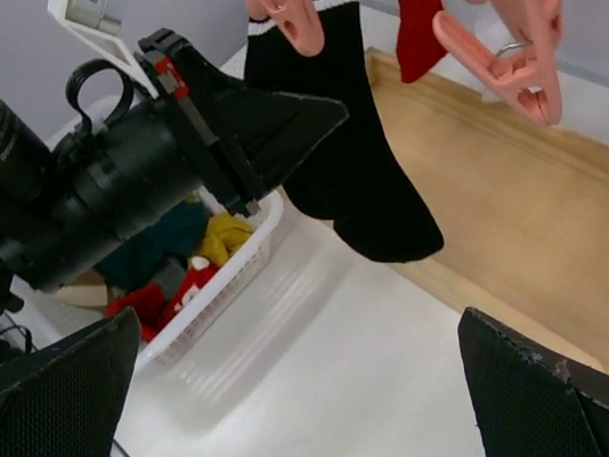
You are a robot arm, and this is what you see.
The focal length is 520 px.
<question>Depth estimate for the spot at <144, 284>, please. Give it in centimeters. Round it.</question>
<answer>~62 cm</answer>
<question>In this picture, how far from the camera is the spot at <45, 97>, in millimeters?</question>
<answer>~736 mm</answer>
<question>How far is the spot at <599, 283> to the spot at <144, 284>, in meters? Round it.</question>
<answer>~0.50 m</answer>
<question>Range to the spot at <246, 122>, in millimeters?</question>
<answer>~294 mm</answer>
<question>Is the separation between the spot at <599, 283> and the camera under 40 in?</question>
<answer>yes</answer>
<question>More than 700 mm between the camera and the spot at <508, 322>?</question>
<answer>no</answer>
